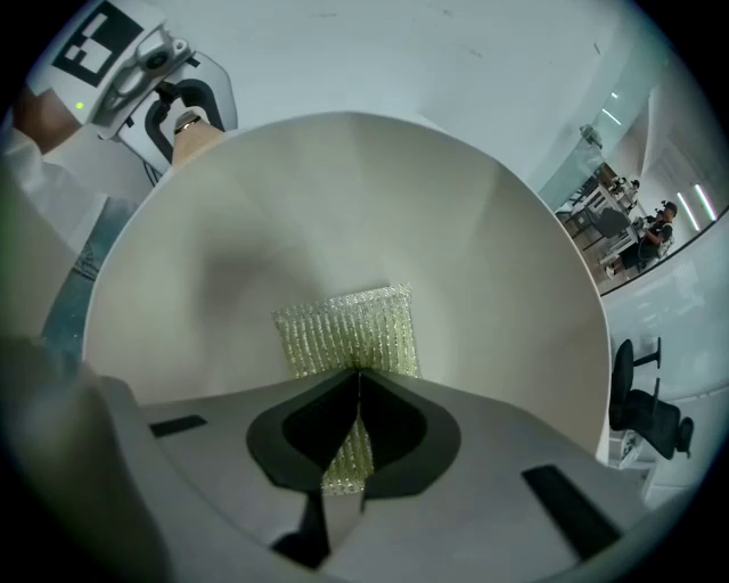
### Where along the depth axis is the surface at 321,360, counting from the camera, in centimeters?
11.6

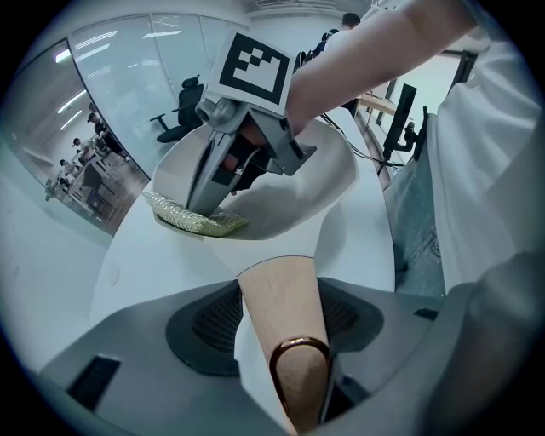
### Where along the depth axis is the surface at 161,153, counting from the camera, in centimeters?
148.3

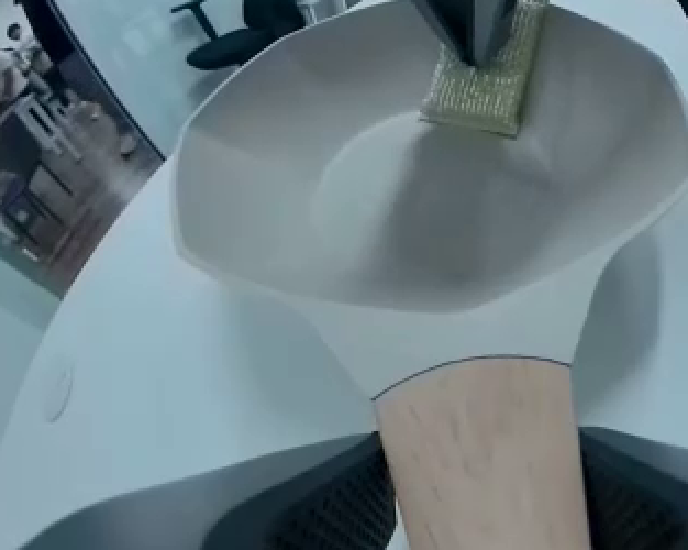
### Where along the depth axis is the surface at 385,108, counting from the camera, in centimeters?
30.0

